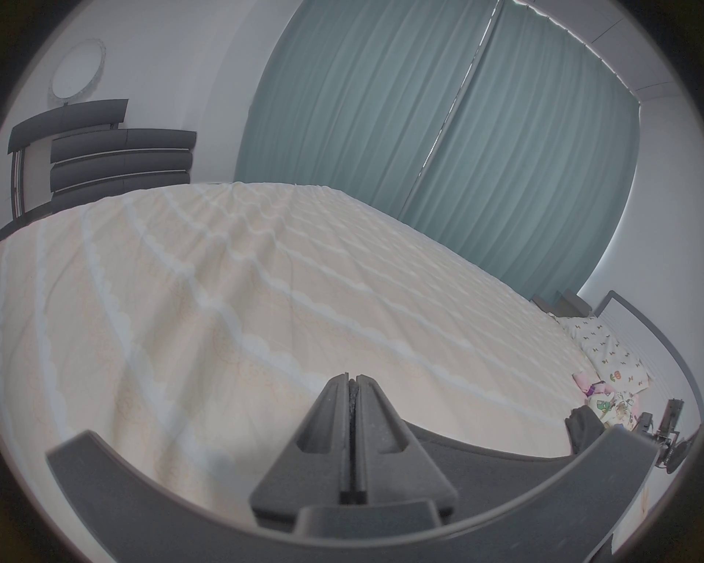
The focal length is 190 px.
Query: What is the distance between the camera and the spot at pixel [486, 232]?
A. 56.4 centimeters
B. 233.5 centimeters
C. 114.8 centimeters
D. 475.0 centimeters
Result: C. 114.8 centimeters
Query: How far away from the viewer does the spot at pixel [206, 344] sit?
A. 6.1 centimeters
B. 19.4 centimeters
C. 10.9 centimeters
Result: C. 10.9 centimeters
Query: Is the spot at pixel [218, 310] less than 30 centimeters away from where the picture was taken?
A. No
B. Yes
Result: B. Yes
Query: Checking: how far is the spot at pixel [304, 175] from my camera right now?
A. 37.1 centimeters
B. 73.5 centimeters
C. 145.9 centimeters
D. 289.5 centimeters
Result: C. 145.9 centimeters
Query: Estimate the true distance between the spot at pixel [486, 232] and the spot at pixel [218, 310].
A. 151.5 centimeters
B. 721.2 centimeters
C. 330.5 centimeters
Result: A. 151.5 centimeters
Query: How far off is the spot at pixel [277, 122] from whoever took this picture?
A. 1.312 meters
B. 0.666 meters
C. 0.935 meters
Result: A. 1.312 meters
